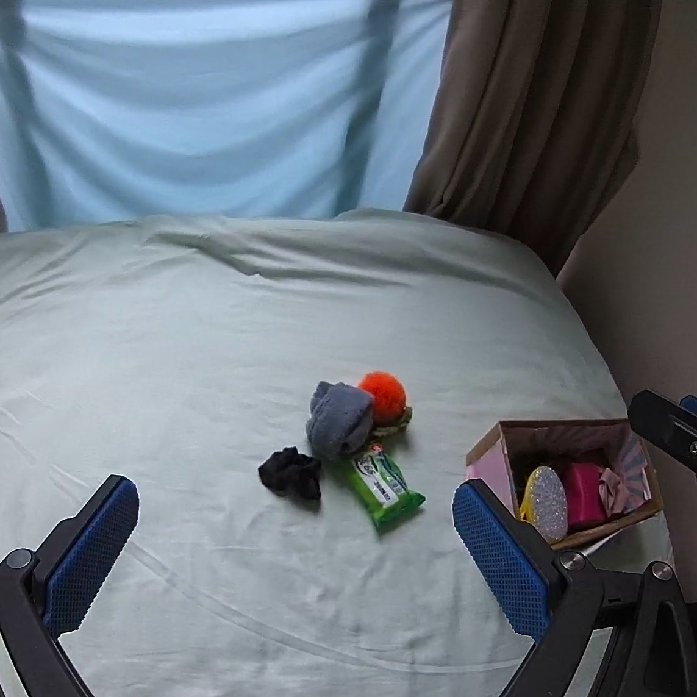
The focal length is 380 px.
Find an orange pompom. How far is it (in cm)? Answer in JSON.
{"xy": [380, 393], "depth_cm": 48.1}
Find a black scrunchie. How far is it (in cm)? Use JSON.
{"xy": [292, 474], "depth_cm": 43.5}
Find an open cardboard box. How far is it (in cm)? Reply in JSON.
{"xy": [485, 450], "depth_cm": 43.8}
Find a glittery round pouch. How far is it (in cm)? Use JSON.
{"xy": [547, 503], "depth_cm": 38.7}
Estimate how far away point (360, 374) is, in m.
0.562
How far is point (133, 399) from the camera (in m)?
0.496
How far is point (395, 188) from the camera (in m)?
0.962
